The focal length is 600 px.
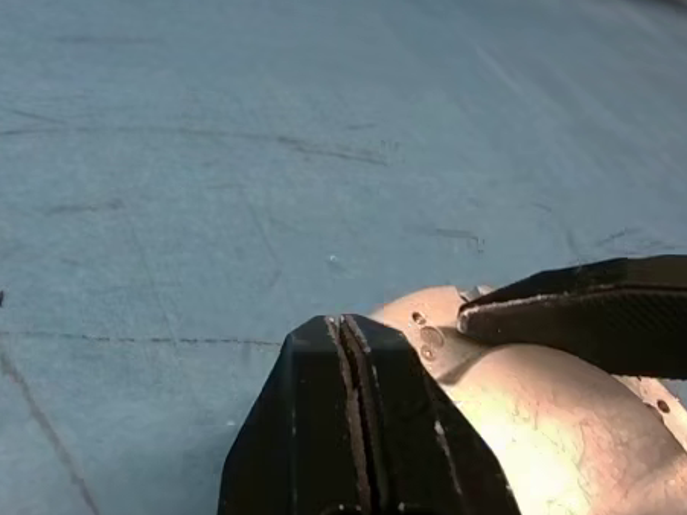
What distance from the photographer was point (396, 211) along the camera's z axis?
22.0cm

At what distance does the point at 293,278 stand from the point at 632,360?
9.0 centimetres

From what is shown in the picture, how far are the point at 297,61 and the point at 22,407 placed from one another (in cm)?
19.6

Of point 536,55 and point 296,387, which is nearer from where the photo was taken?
point 296,387

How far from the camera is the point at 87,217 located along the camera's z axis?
0.519ft

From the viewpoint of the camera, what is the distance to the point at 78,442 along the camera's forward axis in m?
0.12

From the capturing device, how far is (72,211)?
6.20 inches

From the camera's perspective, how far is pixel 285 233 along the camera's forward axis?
0.19 m

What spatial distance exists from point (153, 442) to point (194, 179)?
3.55 inches

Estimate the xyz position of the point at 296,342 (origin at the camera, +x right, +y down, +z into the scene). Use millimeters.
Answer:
(-7, 12, 88)

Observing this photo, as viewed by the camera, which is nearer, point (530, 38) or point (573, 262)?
point (573, 262)

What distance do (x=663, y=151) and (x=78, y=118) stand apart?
332mm

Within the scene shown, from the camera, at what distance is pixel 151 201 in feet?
0.56

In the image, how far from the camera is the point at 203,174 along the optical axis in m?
0.19

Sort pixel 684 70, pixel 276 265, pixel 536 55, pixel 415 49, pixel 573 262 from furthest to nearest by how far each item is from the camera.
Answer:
1. pixel 684 70
2. pixel 536 55
3. pixel 415 49
4. pixel 573 262
5. pixel 276 265

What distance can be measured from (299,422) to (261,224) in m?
0.12

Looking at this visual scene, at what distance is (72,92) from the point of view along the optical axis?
7.52 inches

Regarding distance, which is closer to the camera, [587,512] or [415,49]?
[587,512]

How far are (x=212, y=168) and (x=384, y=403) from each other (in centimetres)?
13.8

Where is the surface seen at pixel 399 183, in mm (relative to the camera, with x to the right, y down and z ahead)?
(21, -28, 233)

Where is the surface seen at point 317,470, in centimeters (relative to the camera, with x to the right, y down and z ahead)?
(-0.3, 2.3, 6.3)

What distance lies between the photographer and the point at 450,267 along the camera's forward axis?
0.689ft

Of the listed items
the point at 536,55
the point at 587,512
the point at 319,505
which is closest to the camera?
the point at 319,505
